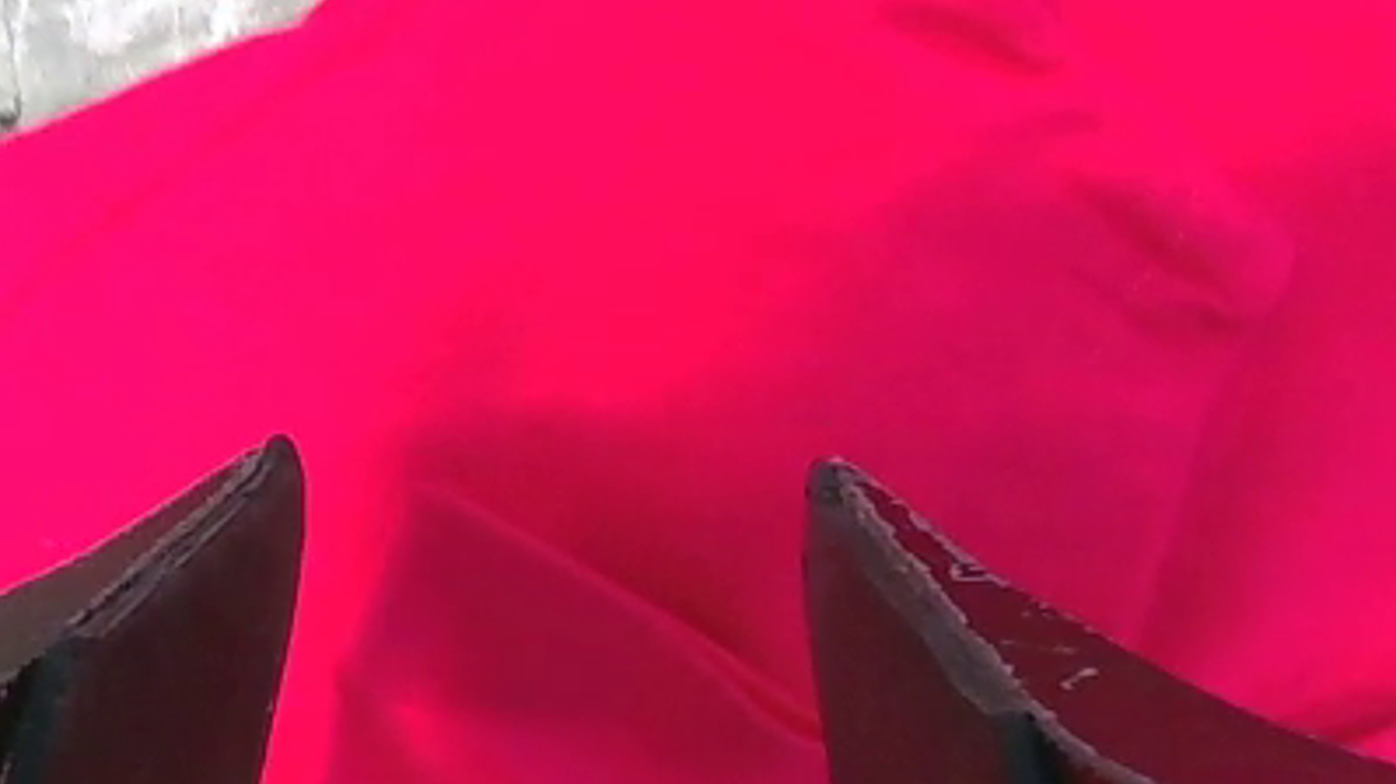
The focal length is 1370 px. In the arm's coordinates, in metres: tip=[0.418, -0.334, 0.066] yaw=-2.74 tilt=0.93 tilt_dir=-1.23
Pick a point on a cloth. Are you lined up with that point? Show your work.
Cloth: pixel (1124, 89)
Going straight down, the gripper lands at: (539, 468)
Error right in the picture ≈ 0.083 m
Error up in the picture ≈ 0.054 m
Picture right, in the arm's axes = (cos(yaw), sin(yaw)) = (cos(-2.74), sin(-2.74)) = (-0.920, -0.391)
Picture up, in the arm's axes = (-sin(yaw), cos(yaw)) = (0.391, -0.920)
Move = error right × picture right + error up × picture up = 0.083 × (-0.920, -0.391) + 0.054 × (0.391, -0.920) = (-0.055, -0.082) m
Goal = tip + move = (0.418, -0.334) + (-0.055, -0.082) = (0.363, -0.416) m
Distance to move = √((-0.055)² + (-0.082)²) = 0.099 m
Lined up (within 0.02 m)? 0.099 ≥ 0.02, so no
